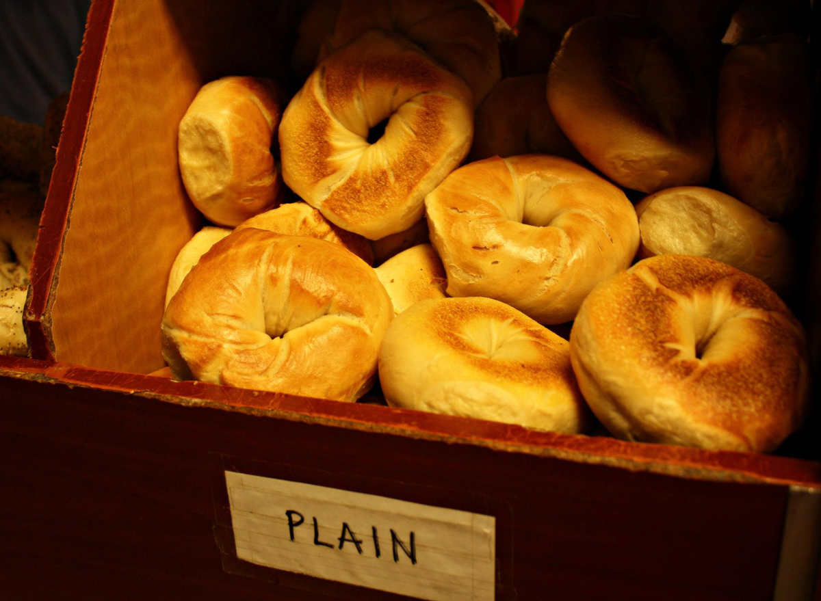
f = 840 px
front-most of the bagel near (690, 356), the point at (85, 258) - the bagel near (690, 356)
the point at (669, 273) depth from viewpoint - 41.6 centimeters
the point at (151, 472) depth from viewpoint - 39.3 centimeters
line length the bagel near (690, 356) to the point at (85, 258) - 31.8 centimeters
